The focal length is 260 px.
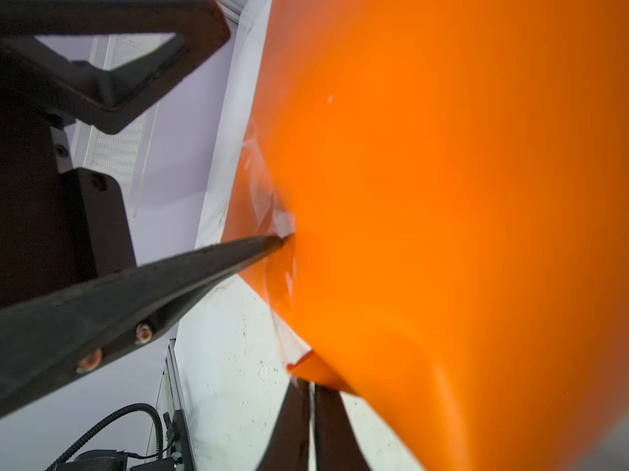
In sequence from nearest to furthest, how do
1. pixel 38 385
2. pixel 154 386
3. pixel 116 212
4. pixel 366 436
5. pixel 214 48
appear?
pixel 38 385, pixel 214 48, pixel 116 212, pixel 366 436, pixel 154 386

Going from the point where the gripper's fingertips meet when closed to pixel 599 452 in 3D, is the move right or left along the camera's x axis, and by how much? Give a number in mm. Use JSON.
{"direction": "right", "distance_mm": 81}

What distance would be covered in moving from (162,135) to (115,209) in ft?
1.721

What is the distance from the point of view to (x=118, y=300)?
62mm

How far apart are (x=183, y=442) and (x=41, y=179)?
0.403m

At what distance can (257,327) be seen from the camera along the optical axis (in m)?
0.259

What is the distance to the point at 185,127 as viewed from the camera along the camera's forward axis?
56.7 cm

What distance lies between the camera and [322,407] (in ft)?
0.240

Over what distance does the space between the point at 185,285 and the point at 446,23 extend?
7.9cm

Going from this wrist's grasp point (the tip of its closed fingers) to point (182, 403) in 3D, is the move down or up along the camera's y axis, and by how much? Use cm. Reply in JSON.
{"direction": "down", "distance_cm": 20.7}

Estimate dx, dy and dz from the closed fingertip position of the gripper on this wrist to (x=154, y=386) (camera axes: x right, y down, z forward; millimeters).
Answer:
(-364, 277, 515)

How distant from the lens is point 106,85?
10.7 centimetres

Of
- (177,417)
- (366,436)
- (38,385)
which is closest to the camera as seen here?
(38,385)

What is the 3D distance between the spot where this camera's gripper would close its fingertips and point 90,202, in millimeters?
106

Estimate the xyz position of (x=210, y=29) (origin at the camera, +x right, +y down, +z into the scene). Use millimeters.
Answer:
(-34, -63, 84)

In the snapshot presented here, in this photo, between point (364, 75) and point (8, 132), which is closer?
point (364, 75)

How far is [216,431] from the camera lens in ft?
0.989

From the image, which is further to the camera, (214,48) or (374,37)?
(214,48)

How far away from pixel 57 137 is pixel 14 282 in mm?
60

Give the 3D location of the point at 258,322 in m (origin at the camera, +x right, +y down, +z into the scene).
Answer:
(-0.055, 0.078, 0.258)

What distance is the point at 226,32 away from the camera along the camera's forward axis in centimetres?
8.5

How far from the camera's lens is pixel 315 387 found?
79 mm

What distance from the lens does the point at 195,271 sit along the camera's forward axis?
0.068m

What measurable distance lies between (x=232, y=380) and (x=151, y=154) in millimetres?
467

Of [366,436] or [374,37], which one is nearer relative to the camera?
[374,37]

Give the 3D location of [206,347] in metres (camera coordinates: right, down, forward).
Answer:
(-0.154, 0.150, 0.381)

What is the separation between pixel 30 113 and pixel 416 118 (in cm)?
14.2
